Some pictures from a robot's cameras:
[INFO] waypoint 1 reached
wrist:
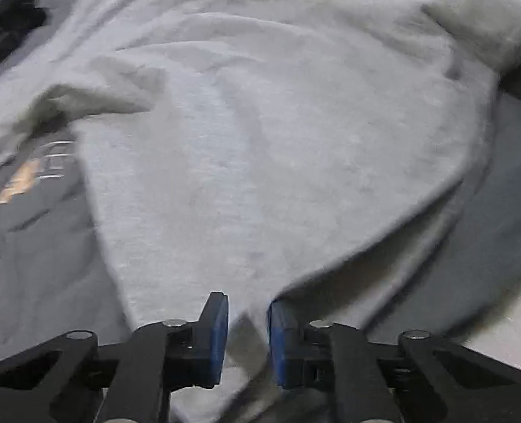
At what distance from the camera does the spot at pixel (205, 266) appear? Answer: Approx. 19.6 centimeters
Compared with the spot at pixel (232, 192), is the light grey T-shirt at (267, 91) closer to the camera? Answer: No
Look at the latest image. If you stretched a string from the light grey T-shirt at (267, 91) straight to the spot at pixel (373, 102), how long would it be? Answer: Approx. 6.8 centimeters
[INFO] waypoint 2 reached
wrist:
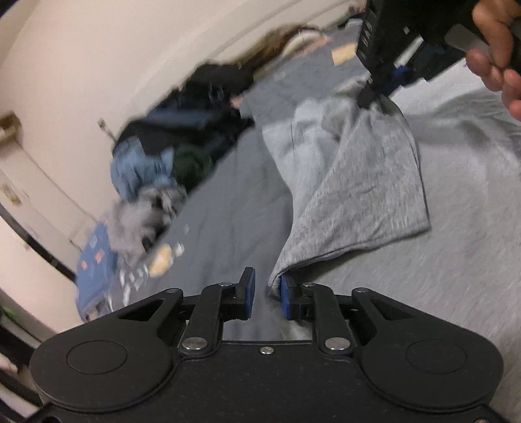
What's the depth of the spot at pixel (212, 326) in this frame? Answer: Approx. 7.0 centimeters
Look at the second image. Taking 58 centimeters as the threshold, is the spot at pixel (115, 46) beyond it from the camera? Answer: Yes
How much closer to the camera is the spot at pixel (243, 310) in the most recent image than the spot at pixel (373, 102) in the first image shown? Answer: 13.1 centimeters
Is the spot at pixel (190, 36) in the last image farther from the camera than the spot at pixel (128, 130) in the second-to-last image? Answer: Yes
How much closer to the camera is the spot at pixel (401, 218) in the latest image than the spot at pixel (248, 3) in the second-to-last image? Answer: 22.0 centimeters
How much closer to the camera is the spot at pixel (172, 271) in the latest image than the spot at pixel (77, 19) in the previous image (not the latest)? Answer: 16.9 centimeters
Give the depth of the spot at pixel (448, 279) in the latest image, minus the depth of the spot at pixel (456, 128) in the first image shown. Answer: -8.9 centimeters
